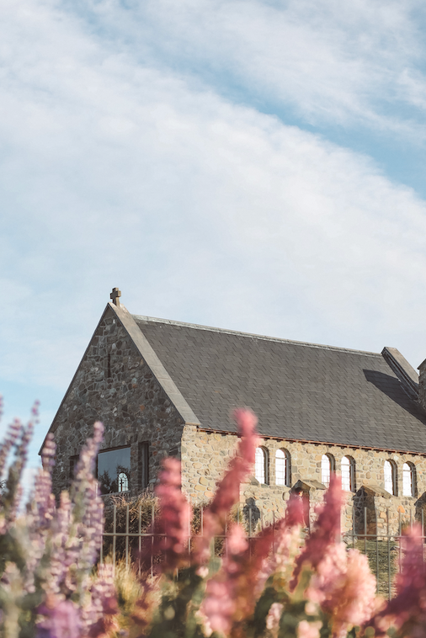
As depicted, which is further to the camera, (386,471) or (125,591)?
(386,471)

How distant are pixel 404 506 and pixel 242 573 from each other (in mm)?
27713

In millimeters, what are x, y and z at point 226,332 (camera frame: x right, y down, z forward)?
(493, 544, 32553)

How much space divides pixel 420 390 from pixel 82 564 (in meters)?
30.9

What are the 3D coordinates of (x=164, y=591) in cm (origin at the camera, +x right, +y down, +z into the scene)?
(-19, 107, 338)

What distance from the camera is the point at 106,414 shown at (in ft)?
96.3

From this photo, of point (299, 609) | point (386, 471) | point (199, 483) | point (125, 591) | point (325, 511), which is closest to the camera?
point (299, 609)

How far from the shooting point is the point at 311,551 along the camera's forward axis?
3496 millimetres

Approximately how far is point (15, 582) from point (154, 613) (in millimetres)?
1343

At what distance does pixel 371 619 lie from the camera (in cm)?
374

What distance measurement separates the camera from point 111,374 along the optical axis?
97.1 ft

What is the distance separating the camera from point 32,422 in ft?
16.7

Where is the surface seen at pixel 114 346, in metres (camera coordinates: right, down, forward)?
(-3.34, 0.95, 29.73)

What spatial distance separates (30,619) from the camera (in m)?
3.87

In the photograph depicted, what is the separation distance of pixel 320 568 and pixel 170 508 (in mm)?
1001

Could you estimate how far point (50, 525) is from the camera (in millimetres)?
4345

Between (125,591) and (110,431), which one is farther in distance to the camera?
(110,431)

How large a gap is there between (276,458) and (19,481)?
23.3 metres

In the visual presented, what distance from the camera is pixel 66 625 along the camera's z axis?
2.51 m

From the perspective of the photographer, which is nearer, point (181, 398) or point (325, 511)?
point (325, 511)

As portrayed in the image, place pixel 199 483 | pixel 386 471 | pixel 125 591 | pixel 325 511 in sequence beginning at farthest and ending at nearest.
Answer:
pixel 386 471 > pixel 199 483 > pixel 125 591 > pixel 325 511

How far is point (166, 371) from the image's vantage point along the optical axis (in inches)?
1104

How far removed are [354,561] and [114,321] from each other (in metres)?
26.2
